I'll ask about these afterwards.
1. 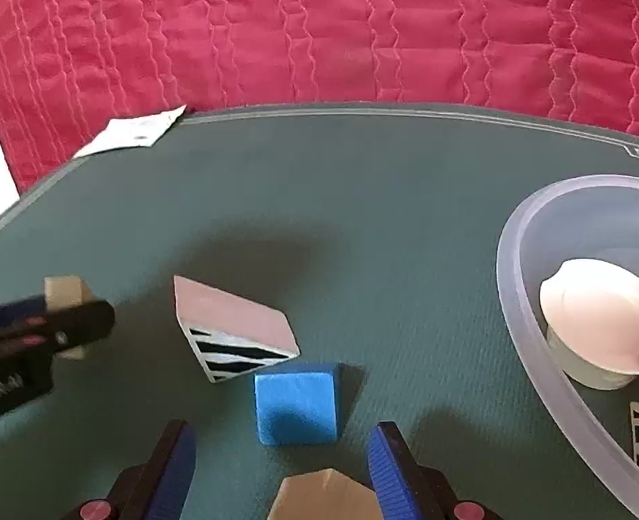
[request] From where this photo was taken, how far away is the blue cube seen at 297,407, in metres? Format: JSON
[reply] {"value_m": 0.145}
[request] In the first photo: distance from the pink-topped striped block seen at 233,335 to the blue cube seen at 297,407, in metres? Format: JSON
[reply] {"value_m": 0.041}
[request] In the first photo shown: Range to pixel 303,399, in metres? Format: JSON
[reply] {"value_m": 0.145}
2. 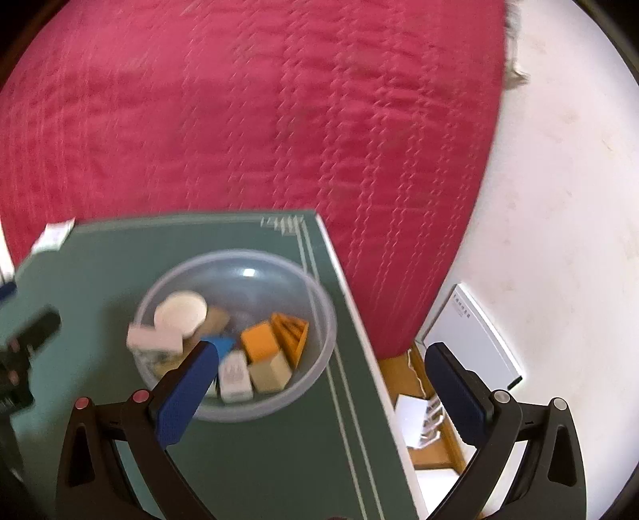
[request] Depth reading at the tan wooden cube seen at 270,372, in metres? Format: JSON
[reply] {"value_m": 0.208}
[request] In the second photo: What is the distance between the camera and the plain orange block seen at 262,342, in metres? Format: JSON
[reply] {"value_m": 0.223}
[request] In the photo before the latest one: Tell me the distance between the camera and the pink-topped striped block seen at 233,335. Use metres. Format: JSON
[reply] {"value_m": 0.166}
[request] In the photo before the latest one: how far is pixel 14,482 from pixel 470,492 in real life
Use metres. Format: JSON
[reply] {"value_m": 0.192}
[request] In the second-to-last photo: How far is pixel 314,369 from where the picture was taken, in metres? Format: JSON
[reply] {"value_m": 0.154}
